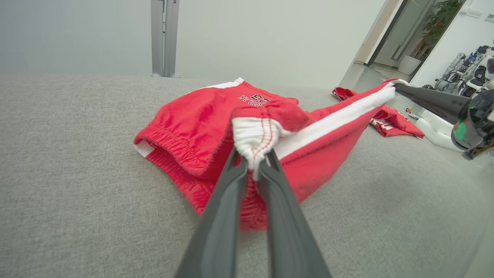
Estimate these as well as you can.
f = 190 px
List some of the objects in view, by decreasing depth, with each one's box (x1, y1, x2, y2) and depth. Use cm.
1. white plant pot: [398, 56, 421, 75], 436.0 cm
2. green potted plant: [398, 0, 465, 75], 372.0 cm
3. red folded garment: [333, 87, 425, 138], 45.0 cm

